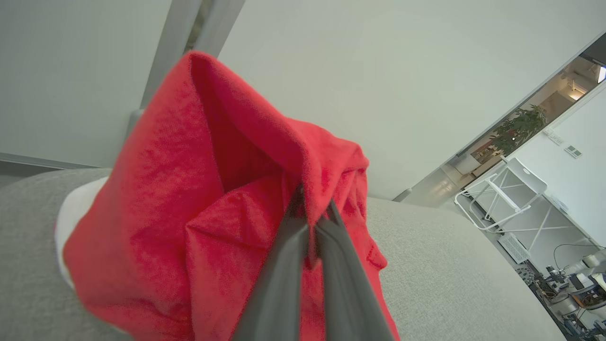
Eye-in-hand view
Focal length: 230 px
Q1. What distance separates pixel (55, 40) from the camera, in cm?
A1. Approximately 26.4 centimetres

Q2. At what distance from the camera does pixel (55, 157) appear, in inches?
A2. Approximately 14.6 inches

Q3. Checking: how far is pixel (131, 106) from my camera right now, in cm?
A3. Approximately 35.7 centimetres

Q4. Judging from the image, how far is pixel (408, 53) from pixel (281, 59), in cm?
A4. Approximately 24.7 centimetres

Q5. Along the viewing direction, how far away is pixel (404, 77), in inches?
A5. Approximately 18.8 inches

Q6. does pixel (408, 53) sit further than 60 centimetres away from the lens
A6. No

